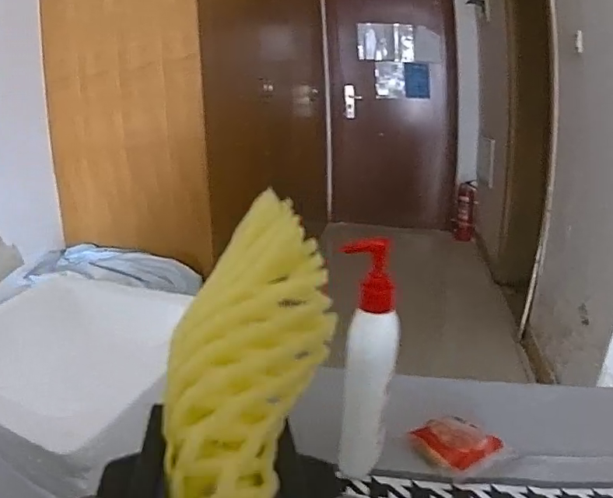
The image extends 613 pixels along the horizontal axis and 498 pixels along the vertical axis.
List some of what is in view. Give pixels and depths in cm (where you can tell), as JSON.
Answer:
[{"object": "red packet", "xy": [453, 440], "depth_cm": 38.7}, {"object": "yellow foam net", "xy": [244, 359]}, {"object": "white pump bottle", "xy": [368, 373], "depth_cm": 34.3}, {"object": "foam box", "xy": [61, 373], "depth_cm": 28.4}]

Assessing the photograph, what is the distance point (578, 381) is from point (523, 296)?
1.15 metres

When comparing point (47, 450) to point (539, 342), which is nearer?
point (47, 450)

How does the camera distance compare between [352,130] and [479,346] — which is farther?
[352,130]

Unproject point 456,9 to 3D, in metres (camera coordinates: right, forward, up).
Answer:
(1.232, 3.265, 1.855)

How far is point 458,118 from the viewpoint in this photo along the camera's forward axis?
3.54 metres

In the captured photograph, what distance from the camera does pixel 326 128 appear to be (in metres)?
3.73

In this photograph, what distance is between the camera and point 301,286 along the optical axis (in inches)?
4.18

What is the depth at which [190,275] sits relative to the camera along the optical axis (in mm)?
1440

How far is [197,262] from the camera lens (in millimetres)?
1508

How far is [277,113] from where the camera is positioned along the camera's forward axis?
7.185 ft

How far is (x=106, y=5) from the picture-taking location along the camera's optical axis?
1.27m

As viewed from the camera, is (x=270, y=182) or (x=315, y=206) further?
(x=315, y=206)

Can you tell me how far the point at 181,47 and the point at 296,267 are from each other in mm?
1373

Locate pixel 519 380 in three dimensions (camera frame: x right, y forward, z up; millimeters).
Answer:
(909, 1805, -513)

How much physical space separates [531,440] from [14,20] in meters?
1.67

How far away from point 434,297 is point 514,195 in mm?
766

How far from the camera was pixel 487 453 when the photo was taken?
0.37 metres
